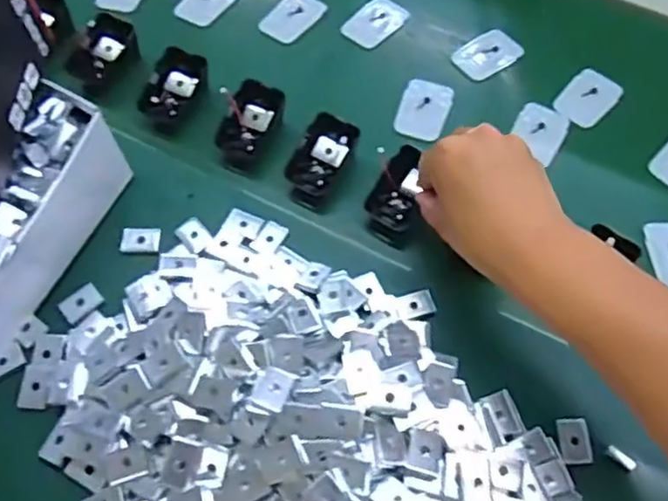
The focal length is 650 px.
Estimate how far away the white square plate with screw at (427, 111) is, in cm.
62.0
